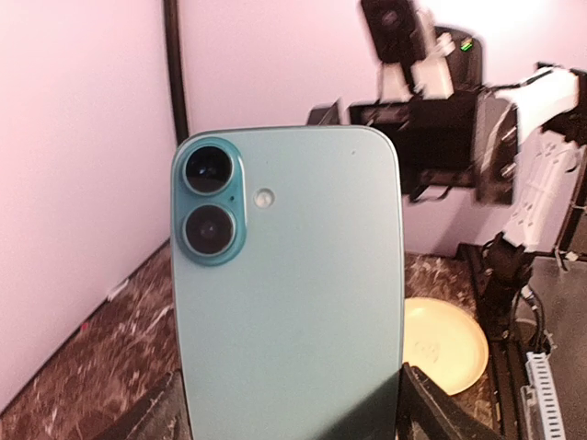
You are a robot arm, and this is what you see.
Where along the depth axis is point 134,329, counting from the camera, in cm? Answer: Approximately 49.6 centimeters
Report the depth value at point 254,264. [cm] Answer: Approximately 9.0 centimeters
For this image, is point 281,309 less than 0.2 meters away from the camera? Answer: Yep
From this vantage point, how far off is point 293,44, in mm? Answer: Approximately 612 millimeters
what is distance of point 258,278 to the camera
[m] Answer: Approximately 0.089 meters
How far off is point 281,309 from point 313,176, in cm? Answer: Approximately 4.0 centimeters
